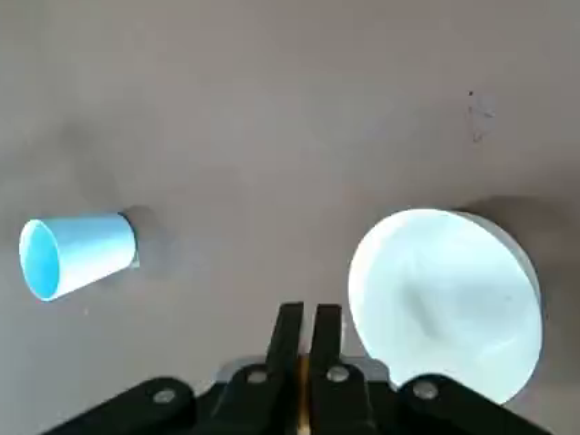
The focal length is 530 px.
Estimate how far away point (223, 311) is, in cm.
47.6
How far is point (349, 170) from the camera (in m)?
0.39
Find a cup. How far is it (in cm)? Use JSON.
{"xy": [66, 252], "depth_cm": 46.5}
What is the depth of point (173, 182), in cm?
49.8
